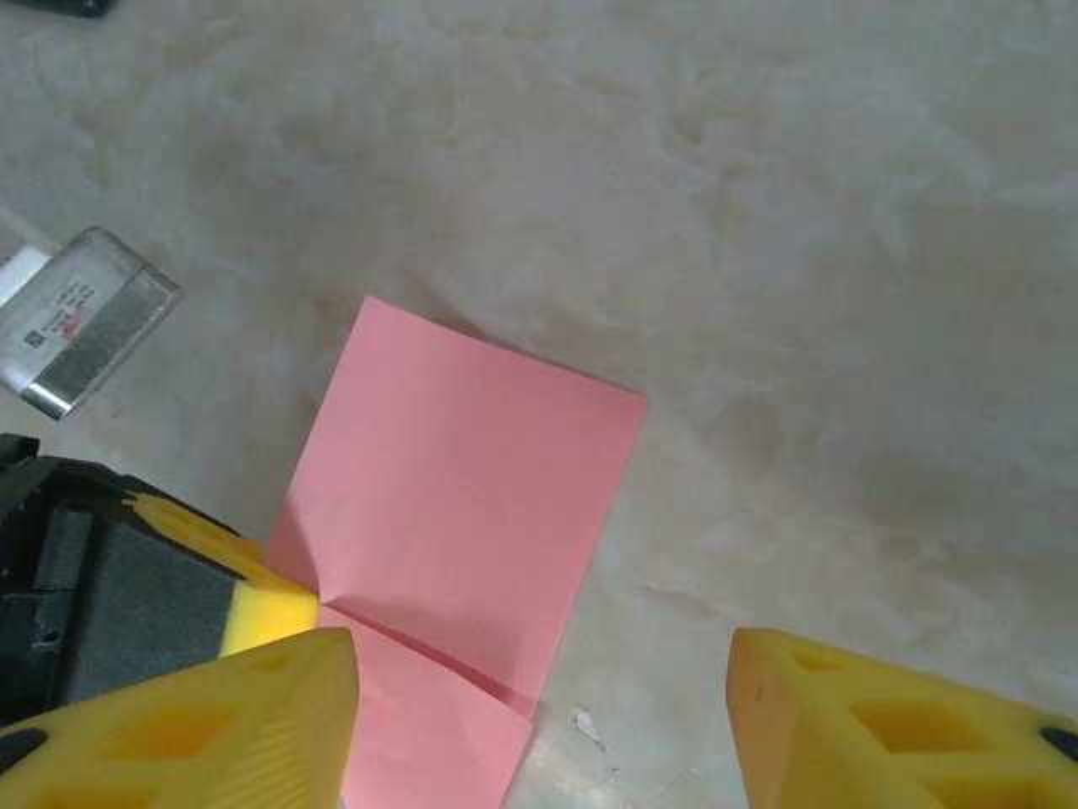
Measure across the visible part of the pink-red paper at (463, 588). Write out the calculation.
Real size: about 9.9 cm
Opposite edges: (279, 523), (564, 625)
Size in pixels = sqrt((564 - 279)^2 + (625 - 523)^2) = 303 px
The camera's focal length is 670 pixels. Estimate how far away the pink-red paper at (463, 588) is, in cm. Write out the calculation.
Distance from the camera = focal length * real size / size in pixels = 670 * 9.9 / 303 = 21.9 cm
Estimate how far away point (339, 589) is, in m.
0.21
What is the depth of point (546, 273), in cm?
21.9
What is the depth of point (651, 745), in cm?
19.0
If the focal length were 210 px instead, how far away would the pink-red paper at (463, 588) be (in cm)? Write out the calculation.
Distance from the camera = focal length * real size / size in pixels = 210 * 9.9 / 303 = 6.9 cm
